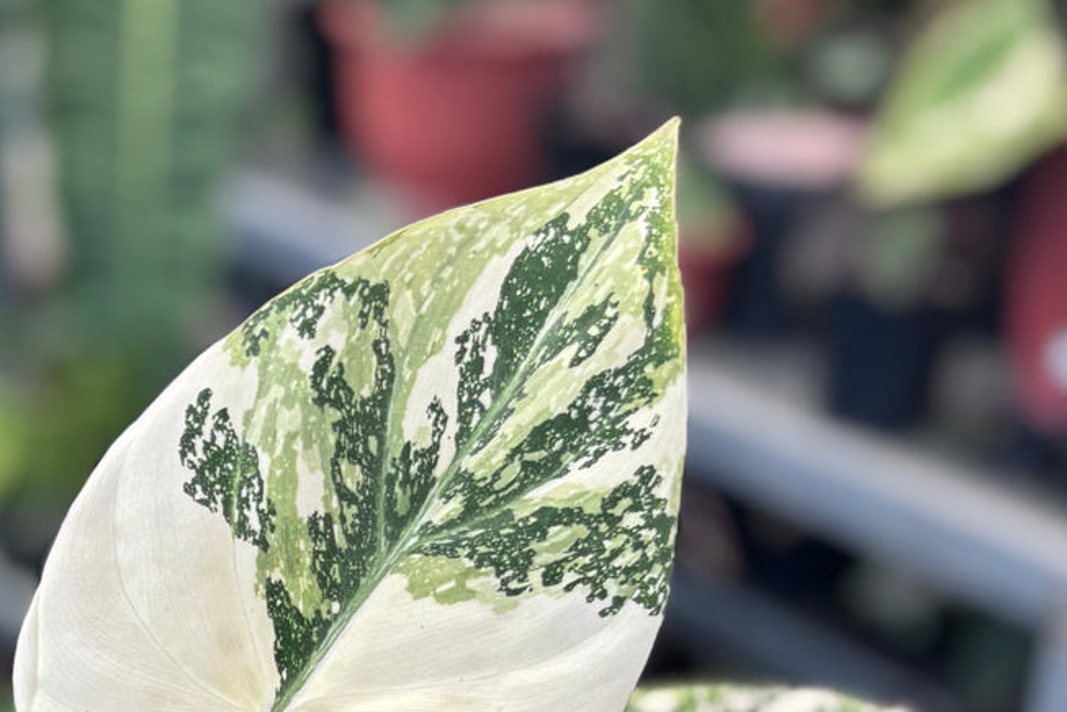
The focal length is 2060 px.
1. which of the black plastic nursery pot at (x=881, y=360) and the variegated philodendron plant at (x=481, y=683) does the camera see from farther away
The black plastic nursery pot.
